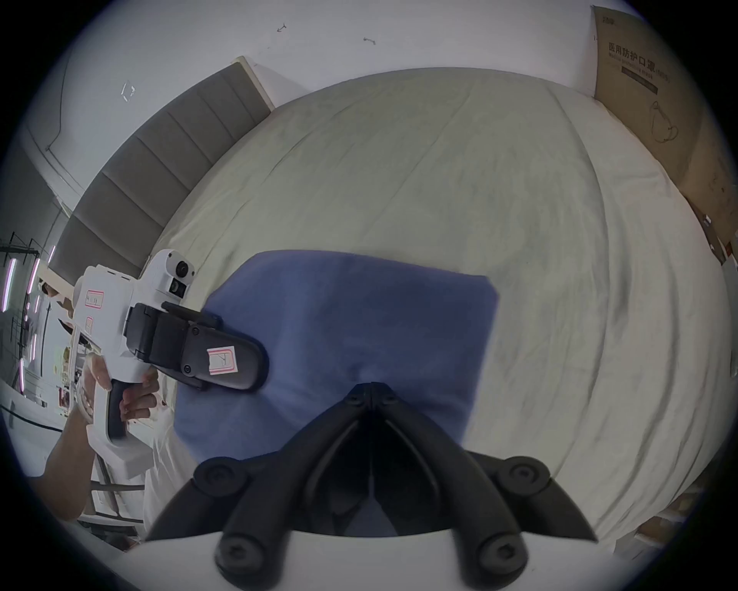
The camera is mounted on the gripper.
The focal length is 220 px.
Prompt: Looking at this photo, would you say the spot at pixel column 338, row 426 is nearer to the camera than the spot at pixel column 235, row 149? Answer in JSON.
Response: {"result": true}

Prompt: Looking at this photo, would you say the spot at pixel column 279, row 114 is nearer to the camera than the spot at pixel column 473, row 449? Answer in JSON.
Response: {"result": false}

Prompt: Looking at this photo, would you say the spot at pixel column 462, row 184 is nearer to the camera than the spot at pixel column 276, row 162? Answer in JSON.
Response: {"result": true}

Prompt: So how far away from us is the spot at pixel column 434, row 216 in this picture (inches)? Answer in JSON.
Response: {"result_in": 7.2}

Prompt: How far does the spot at pixel column 338, row 426 sit from the spot at pixel column 473, row 449 (inches)? Answer in JSON.
Response: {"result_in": 3.9}

Prompt: How far from the spot at pixel column 235, row 149 is the spot at pixel column 462, row 184 (inches)? Answer in JSON.
Response: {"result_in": 30.9}

Prompt: How far apart are the spot at pixel column 276, row 162 and the spot at pixel column 279, row 114 in real space, point to point (inches)? Answer in JSON.
Response: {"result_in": 22.2}

